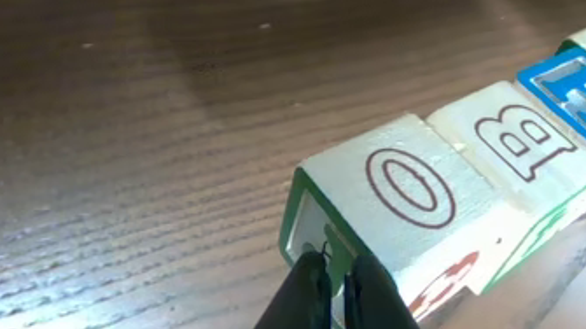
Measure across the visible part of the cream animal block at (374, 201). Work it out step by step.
Actual size ≈ 3.6 cm
Endpoints: (334, 147), (447, 298)
Size in the image = √((447 − 334)² + (298 − 147)²) = 189 px
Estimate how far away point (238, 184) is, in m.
0.168
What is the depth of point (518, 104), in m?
0.125
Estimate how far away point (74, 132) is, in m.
0.143
